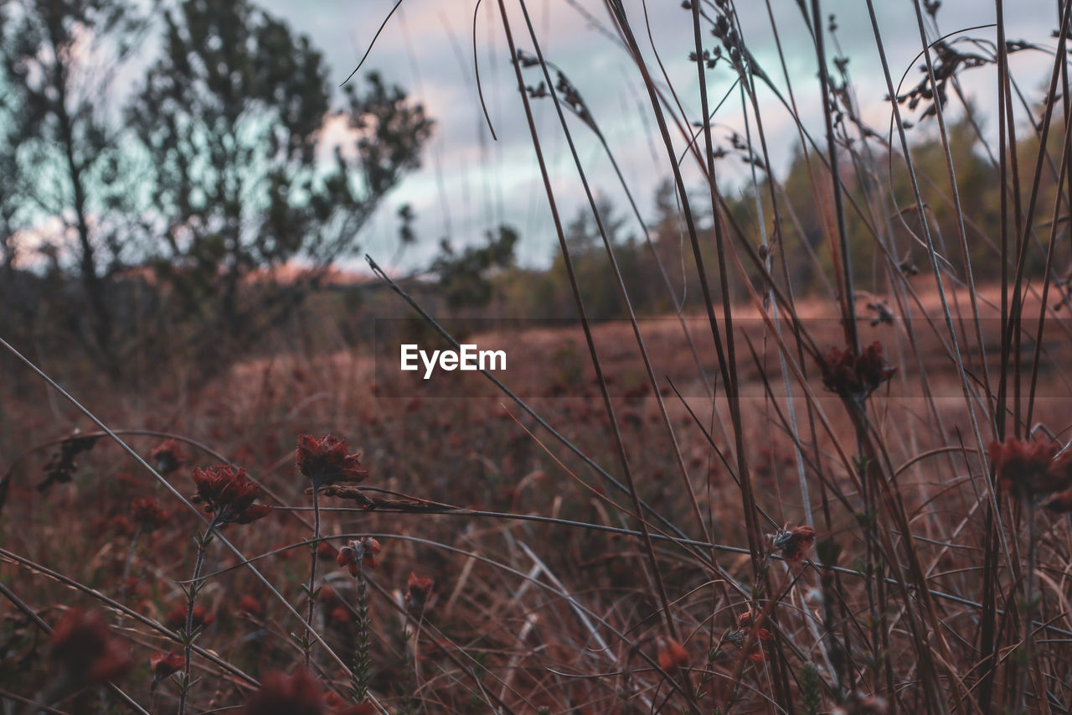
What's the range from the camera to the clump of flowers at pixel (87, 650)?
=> 265 millimeters
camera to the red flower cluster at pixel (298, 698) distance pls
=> 281 millimeters
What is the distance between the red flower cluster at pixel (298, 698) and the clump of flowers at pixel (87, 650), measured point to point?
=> 66 millimeters
